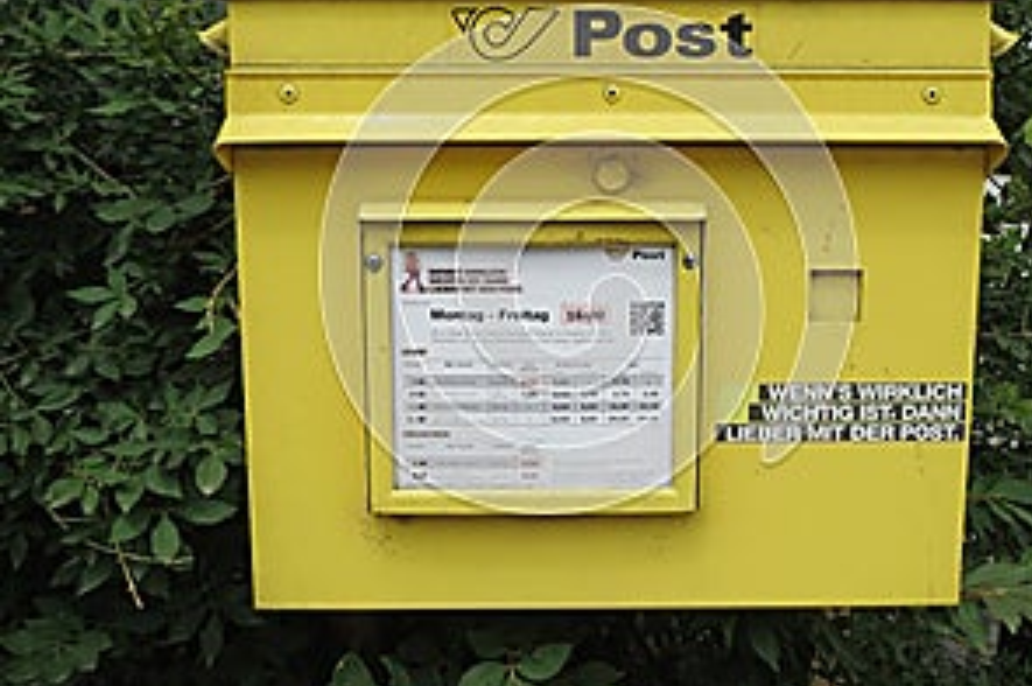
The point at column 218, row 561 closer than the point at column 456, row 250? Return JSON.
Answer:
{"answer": false}
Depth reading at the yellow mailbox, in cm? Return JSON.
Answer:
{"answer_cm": 103.4}
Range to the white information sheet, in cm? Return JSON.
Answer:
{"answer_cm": 104.3}
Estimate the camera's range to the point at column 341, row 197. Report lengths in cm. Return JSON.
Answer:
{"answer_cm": 102.7}
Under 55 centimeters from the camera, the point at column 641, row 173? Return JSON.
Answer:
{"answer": false}
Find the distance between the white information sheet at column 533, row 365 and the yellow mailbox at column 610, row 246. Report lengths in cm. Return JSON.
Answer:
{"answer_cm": 7.8}
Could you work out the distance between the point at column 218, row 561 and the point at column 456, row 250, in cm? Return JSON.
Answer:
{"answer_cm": 30.3}
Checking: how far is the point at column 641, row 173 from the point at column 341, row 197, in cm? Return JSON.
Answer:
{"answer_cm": 16.3}
